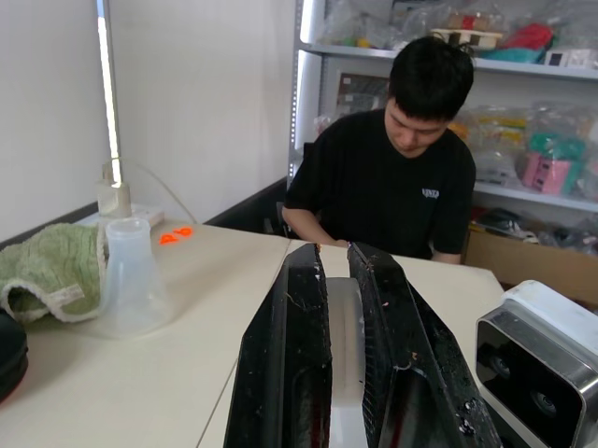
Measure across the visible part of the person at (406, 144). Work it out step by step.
Physical size ≈ 39.7 cm
Opposite edges: (322, 132), (470, 154)
Size in the image = √((470 - 322)² + (154 - 132)²) = 150 px
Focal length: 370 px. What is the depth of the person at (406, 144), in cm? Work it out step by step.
Distance = focal length × physical size / size in the image = 370 × 39.7 / 150 = 97.9 cm
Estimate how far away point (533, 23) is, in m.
1.429
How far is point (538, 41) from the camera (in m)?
1.394
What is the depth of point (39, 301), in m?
0.418
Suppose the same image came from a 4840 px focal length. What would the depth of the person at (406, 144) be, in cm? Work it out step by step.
Distance = focal length × physical size / size in the image = 4840 × 39.7 / 150 = 1281.0 cm
